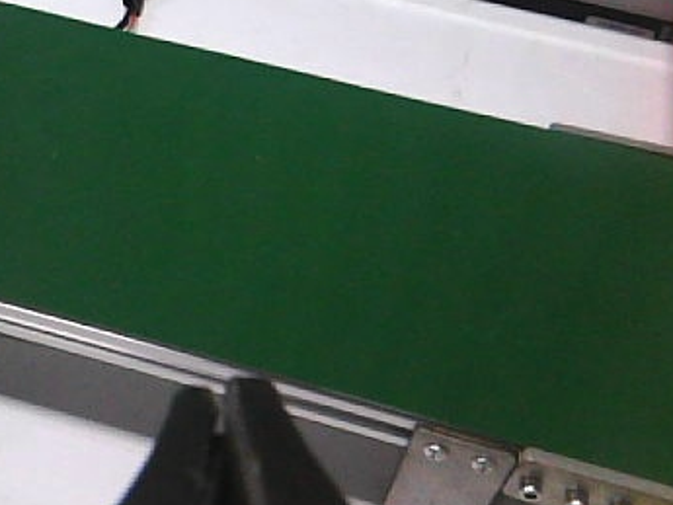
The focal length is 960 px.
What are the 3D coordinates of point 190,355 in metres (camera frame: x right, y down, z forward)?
(-0.049, 0.035, 0.324)

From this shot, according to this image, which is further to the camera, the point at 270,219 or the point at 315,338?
the point at 270,219

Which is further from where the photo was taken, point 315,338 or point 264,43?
point 264,43

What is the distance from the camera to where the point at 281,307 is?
339 millimetres

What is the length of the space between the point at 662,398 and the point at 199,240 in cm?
16.6

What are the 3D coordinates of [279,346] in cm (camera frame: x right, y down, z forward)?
(-1.9, 3.2, 33.0)

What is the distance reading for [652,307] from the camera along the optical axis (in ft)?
1.192

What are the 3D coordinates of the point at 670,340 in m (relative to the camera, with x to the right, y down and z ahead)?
(0.114, 0.030, 0.356)

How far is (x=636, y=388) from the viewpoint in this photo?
0.341 meters

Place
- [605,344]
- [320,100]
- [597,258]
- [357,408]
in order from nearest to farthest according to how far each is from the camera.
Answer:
[357,408]
[605,344]
[597,258]
[320,100]

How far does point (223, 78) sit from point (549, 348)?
0.556 feet

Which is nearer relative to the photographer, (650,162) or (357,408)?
(357,408)

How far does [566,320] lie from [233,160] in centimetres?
13.6

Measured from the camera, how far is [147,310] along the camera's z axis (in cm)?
33.0

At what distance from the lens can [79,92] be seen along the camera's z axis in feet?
1.267

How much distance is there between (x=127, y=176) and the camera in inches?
14.32

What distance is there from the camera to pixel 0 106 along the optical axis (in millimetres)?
376

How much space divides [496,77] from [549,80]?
0.028m

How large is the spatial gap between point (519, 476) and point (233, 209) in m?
0.136

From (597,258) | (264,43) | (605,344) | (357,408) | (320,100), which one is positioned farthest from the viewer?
(264,43)

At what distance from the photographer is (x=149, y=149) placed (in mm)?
373

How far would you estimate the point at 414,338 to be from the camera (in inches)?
13.40

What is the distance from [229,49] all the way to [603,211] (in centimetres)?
22.6
